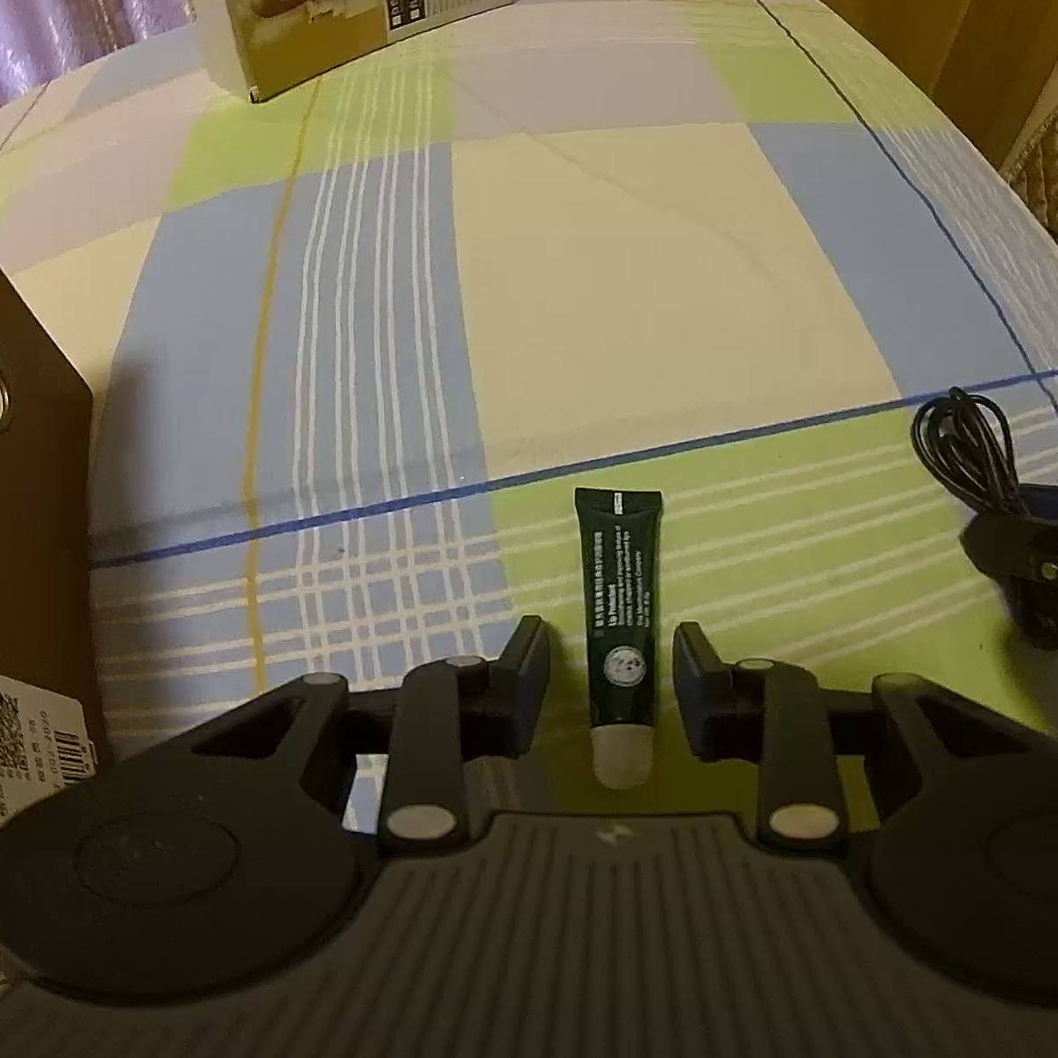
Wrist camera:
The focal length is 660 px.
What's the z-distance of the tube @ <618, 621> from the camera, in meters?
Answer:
0.167
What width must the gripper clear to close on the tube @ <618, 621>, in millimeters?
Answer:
18
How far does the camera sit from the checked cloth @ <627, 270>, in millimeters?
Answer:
236
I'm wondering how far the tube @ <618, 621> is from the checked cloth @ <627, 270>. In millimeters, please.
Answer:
134
